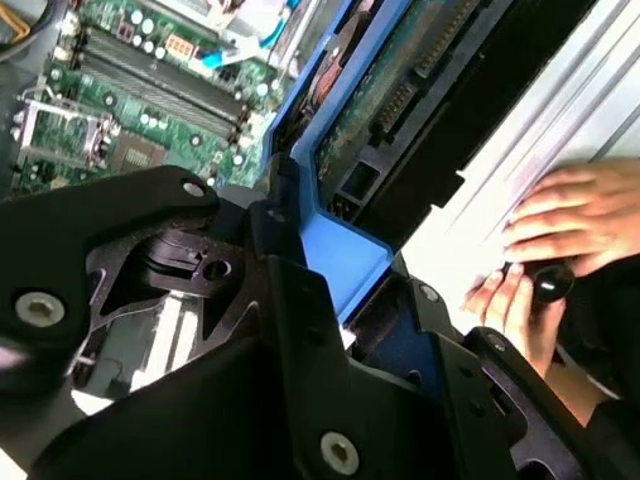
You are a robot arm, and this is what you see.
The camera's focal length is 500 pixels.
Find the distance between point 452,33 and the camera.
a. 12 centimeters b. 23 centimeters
a. 12 centimeters

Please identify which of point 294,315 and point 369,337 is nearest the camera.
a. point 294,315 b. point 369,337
a. point 294,315

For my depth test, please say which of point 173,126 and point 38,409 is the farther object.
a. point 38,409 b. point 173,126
b. point 173,126

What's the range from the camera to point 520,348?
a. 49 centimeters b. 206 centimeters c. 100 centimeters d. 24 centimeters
a. 49 centimeters

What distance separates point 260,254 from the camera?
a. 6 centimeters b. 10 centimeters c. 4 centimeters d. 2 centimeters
b. 10 centimeters

